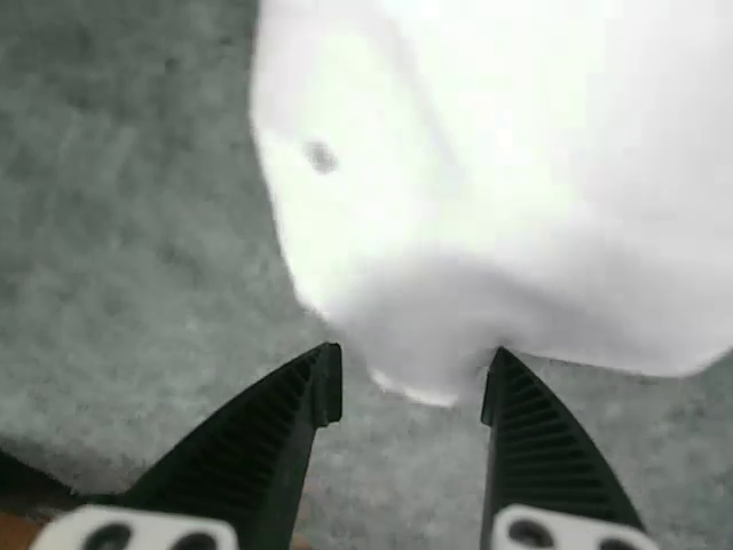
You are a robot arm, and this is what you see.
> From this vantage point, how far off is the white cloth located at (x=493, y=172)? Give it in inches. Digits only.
4.0
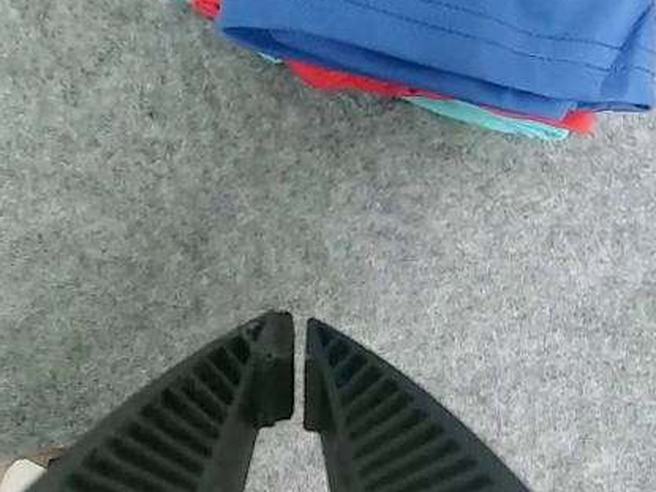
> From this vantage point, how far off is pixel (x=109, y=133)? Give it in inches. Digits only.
9.2
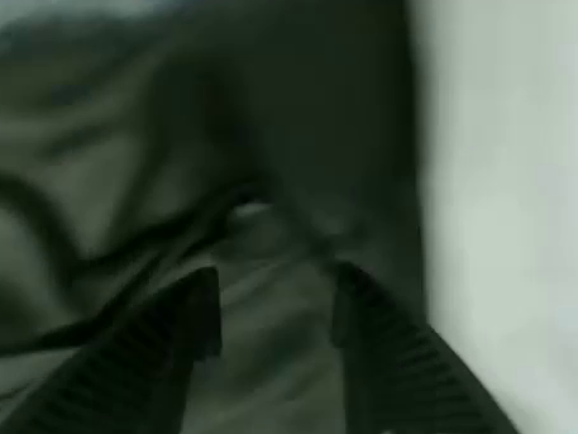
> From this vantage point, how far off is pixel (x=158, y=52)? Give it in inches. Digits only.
5.3
